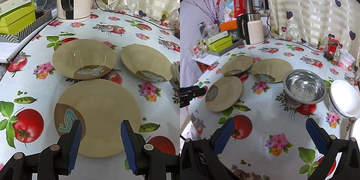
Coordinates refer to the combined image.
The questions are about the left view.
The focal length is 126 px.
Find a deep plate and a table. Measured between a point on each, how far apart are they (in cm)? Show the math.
Deep plate: pixel (84, 58), depth ≈ 29.4 cm
Table: pixel (166, 122), depth ≈ 22.3 cm
Gap across the image ≈ 22.5 cm
Depth gap = 29.4 - 22.3 = 7.1 cm
Total distance = sqrt(gap across the image^2 + depth gap^2) = sqrt(22.5^2 + 7.1^2) = 23.6 cm
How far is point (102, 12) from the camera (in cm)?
53.8
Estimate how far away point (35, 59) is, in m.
0.292
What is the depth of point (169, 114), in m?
0.234
